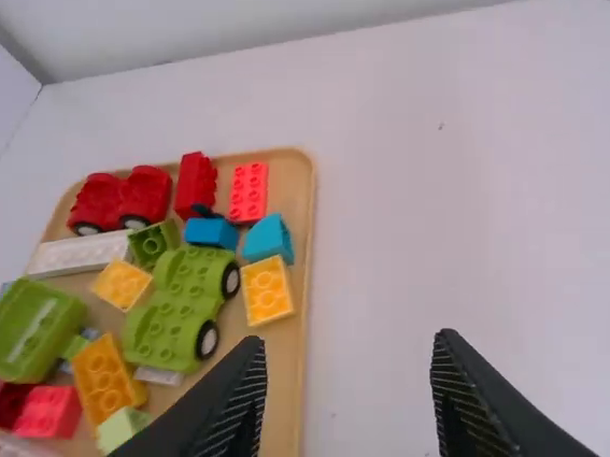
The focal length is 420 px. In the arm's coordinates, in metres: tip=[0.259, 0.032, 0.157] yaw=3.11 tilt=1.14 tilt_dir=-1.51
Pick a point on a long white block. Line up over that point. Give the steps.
Long white block: pixel (81, 255)
Where the gripper would land: below the picture
Offset right in the picture ≈ -0.279 m
Offset up in the picture ≈ 0.164 m
Picture right, in the arm's axes = (cos(yaw), sin(yaw)) = (cos(3.11), sin(3.11)) = (-1.000, 0.032)
Picture up, in the arm's axes = (-sin(yaw), cos(yaw)) = (-0.032, -1.000)
Move = offset right × picture right + offset up × picture up = -0.279 × (-1.000, 0.032) + 0.164 × (-0.032, -1.000) = (0.274, -0.173) m
Goal = tip + move = (0.259, 0.032) + (0.274, -0.173) = (0.533, -0.141) m
Distance to move = √(0.274² + (-0.173)²) = 0.324 m
Lined up already (within 0.02 m)? 0.324 ≥ 0.02, so no
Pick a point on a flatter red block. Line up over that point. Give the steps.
Flatter red block: pixel (249, 190)
Where the gripper would land: below the picture
Offset right in the picture ≈ -0.128 m
Offset up in the picture ≈ 0.215 m
Picture right, in the arm's axes = (cos(yaw), sin(yaw)) = (cos(3.11), sin(3.11)) = (-1.000, 0.032)
Picture up, in the arm's axes = (-sin(yaw), cos(yaw)) = (-0.032, -1.000)
Move = offset right × picture right + offset up × picture up = -0.128 × (-1.000, 0.032) + 0.215 × (-0.032, -1.000) = (0.121, -0.219) m
Goal = tip + move = (0.259, 0.032) + (0.121, -0.219) = (0.380, -0.187) m
Distance to move = √(0.121² + (-0.219)²) = 0.250 m
Lined up already (within 0.02 m)? 0.250 ≥ 0.02, so no
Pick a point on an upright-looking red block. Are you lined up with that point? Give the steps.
Upright-looking red block: pixel (196, 182)
Where the gripper would land: below the picture
Offset right in the picture ≈ -0.168 m
Offset up in the picture ≈ 0.212 m
Picture right, in the arm's axes = (cos(yaw), sin(yaw)) = (cos(3.11), sin(3.11)) = (-1.000, 0.032)
Picture up, in the arm's axes = (-sin(yaw), cos(yaw)) = (-0.032, -1.000)
Move = offset right × picture right + offset up × picture up = -0.168 × (-1.000, 0.032) + 0.212 × (-0.032, -1.000) = (0.161, -0.217) m
Goal = tip + move = (0.259, 0.032) + (0.161, -0.217) = (0.420, -0.185) m
Distance to move = √(0.161² + (-0.217)²) = 0.270 m
Lined up (within 0.02 m)? 0.270 ≥ 0.02, so no
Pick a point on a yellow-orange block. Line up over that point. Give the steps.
Yellow-orange block: pixel (268, 290)
Where the gripper would land: below the picture
Offset right in the picture ≈ -0.096 m
Offset up in the picture ≈ 0.110 m
Picture right, in the arm's axes = (cos(yaw), sin(yaw)) = (cos(3.11), sin(3.11)) = (-1.000, 0.032)
Picture up, in the arm's axes = (-sin(yaw), cos(yaw)) = (-0.032, -1.000)
Move = offset right × picture right + offset up × picture up = -0.096 × (-1.000, 0.032) + 0.110 × (-0.032, -1.000) = (0.092, -0.113) m
Goal = tip + move = (0.259, 0.032) + (0.092, -0.113) = (0.351, -0.081) m
Distance to move = √(0.092² + (-0.113)²) = 0.146 m
Lined up already (within 0.02 m)? 0.146 ≥ 0.02, so no
